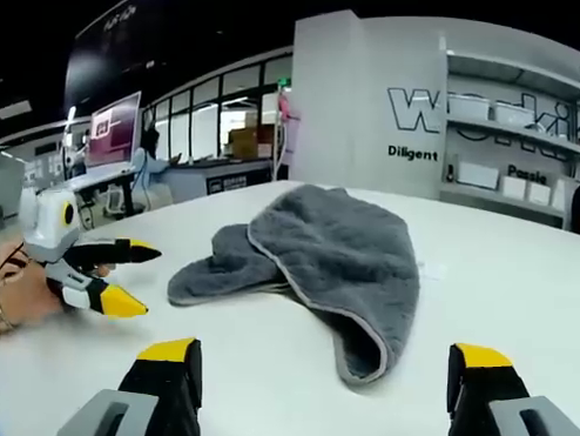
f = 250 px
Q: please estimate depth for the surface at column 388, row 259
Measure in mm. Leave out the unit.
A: 270
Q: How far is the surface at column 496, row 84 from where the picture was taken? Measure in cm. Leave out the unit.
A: 154.0
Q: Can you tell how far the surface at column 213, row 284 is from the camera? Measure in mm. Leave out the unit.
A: 271
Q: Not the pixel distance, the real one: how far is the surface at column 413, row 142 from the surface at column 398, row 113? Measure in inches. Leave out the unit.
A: 13.8
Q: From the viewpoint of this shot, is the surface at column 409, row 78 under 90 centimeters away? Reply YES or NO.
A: NO
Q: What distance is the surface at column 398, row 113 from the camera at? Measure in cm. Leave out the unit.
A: 223.4
